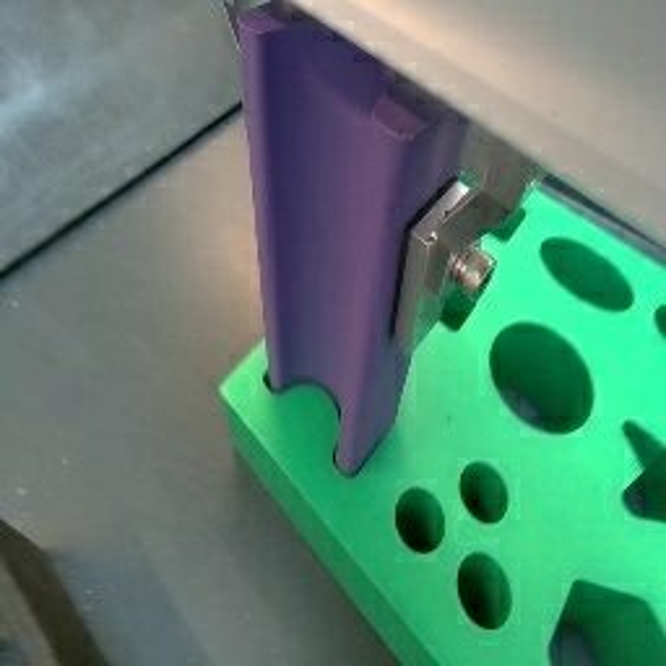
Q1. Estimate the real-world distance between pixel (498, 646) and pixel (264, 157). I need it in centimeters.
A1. I'd say 15.7cm.

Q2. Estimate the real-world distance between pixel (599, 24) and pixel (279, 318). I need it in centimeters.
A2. I'd say 13.4cm.

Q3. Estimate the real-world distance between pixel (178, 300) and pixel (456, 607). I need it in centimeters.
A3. I'd say 23.0cm.

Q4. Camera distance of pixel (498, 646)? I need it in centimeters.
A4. 15.1cm, roughly.

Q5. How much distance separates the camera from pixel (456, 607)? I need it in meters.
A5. Around 0.157m.

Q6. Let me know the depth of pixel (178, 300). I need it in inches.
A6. Approximately 11.6in.

